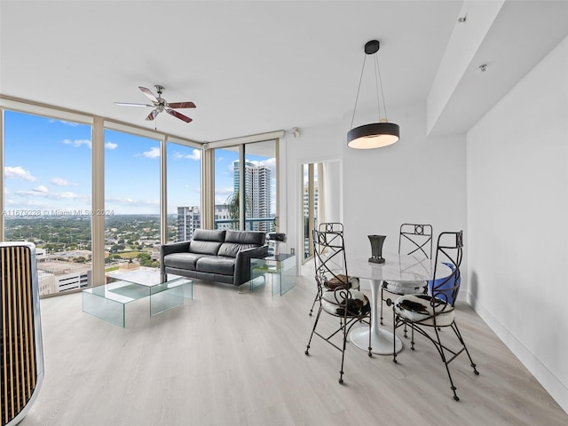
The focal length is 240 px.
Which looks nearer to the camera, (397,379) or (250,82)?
(397,379)

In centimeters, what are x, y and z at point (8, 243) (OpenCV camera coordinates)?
(-153, 17, 133)

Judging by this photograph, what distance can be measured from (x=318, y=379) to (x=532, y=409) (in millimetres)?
1303

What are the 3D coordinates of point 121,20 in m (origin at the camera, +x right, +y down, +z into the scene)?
(-1.35, -1.60, 1.99)

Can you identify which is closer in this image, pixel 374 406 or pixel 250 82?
pixel 374 406

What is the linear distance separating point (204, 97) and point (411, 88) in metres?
2.75

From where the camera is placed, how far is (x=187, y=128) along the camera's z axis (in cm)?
459

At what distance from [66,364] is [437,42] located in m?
4.27

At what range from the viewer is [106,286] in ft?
10.5

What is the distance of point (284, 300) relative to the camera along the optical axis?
10.8ft

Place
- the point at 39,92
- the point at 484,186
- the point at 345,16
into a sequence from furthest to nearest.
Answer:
the point at 39,92 > the point at 484,186 > the point at 345,16

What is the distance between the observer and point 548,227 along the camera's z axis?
1658mm

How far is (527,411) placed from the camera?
146 centimetres

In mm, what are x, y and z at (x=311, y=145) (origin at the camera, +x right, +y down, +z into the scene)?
(507, -1271, 4480)

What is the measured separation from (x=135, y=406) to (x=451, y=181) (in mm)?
4008

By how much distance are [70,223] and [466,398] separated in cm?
521

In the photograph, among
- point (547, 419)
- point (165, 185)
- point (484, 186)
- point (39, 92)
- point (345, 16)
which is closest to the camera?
point (547, 419)

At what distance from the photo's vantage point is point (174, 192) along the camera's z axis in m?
5.18

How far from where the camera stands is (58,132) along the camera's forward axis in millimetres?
3734

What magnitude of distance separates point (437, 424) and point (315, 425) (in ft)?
2.27

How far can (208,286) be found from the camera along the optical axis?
3.92 meters

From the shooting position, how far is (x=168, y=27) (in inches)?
81.4

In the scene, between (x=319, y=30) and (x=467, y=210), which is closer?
(x=319, y=30)
